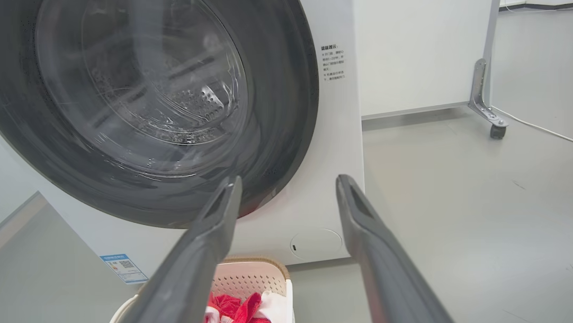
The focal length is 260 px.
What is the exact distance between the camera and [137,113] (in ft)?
1.501

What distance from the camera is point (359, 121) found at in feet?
1.357

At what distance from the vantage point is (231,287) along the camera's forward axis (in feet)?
1.675

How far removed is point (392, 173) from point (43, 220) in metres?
1.408

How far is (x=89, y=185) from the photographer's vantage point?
0.460m

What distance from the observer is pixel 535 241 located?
1.792 ft

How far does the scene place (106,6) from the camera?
36.0cm

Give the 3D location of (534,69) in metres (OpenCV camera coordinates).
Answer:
(1.269, -0.475, 1.269)

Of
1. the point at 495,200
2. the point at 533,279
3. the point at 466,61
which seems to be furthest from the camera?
the point at 466,61

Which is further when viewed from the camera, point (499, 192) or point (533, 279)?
point (499, 192)

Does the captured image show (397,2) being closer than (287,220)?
No

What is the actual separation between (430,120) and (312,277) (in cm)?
89.6

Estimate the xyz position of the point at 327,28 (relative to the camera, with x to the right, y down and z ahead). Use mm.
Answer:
(53, -173, 347)

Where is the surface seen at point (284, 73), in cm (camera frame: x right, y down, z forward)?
(-0.2, -11.8, 36.0)

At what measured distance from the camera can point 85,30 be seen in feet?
1.249

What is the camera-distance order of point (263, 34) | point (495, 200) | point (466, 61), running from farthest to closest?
point (466, 61) → point (495, 200) → point (263, 34)

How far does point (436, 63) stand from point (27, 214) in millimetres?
1712

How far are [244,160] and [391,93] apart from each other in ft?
2.605

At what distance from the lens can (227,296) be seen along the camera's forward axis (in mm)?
509

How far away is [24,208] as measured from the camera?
1068 millimetres

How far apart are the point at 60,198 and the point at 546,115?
1516 millimetres

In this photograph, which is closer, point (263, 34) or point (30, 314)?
point (263, 34)

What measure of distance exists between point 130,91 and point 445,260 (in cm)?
70.8
